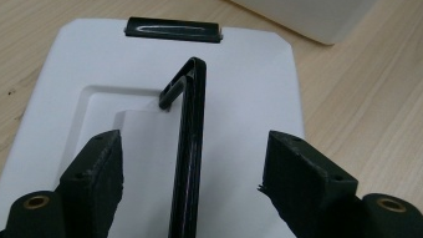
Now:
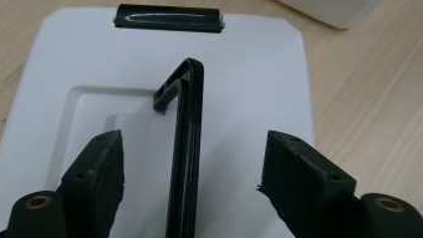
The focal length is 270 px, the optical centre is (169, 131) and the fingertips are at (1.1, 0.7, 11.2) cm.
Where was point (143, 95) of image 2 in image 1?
[150, 95]
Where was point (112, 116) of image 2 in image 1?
[121, 112]
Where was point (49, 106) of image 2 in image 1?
[63, 103]
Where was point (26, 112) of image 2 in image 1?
[43, 107]
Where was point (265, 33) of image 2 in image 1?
[259, 44]
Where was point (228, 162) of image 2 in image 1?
[226, 164]
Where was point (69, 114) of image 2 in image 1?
[81, 111]
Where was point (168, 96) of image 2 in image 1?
[174, 93]
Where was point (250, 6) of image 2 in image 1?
[246, 23]
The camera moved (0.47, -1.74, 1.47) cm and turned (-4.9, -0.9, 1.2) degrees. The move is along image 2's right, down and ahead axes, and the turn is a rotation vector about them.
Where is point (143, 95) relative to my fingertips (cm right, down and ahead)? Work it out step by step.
In image 1: (150, 95)
Lens distortion: small
Corrected for the turn = (150, 95) rotated by (4.9, 0.9, -1.2) degrees = (153, 72)
Parallax in y = 72 - 95 = -23 px
Pixels from centre = 72 - 131 = -59 px
Depth = (focal length * move down - pixels from centre * move ahead) / parallax = (270 * (-1.74) - (-59) * 1.47) / (-23) = (-469.8 - (-86.73)) / (-23) = -383.07 / (-23) = 16.7 cm
Right of the camera = (x - centre x) * depth / focal length = (143 - 169) * 16.7 / 270 = -1.6 cm
Down from the camera = (y - centre y) * depth / focal length = (95 - 131) * 16.7 / 270 = -2.2 cm
From the fingertips = (right, down, depth) - fingertips = (-1.6, -2.2, 16.7) - (1.1, 0.7, 11.2) = (-2.7, -2.9, 5.5) cm
Is that point where the fingertips would close? no
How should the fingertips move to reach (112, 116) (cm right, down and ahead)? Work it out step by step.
In image 1: (121, 112)
Lens distortion: small
Corrected for the turn = (121, 112) rotated by (4.9, 0.9, -1.2) degrees = (124, 90)
Parallax in y = 90 - 116 = -26 px
Pixels from centre = 90 - 131 = -41 px
Depth = (focal length * move down - pixels from centre * move ahead) / parallax = (270 * (-1.74) - (-41) * 1.47) / (-26) = (-469.8 - (-60.27)) / (-26) = -409.53 / (-26) = 15.8 cm
Right of the camera = (x - centre x) * depth / focal length = (112 - 169) * 15.8 / 270 = -3.3 cm
Down from the camera = (y - centre y) * depth / focal length = (116 - 131) * 15.8 / 270 = -0.9 cm
From the fingertips = (right, down, depth) - fingertips = (-3.3, -0.9, 15.8) - (1.1, 0.7, 11.2) = (-4.4, -1.6, 4.6) cm
Is that point where the fingertips would close? no
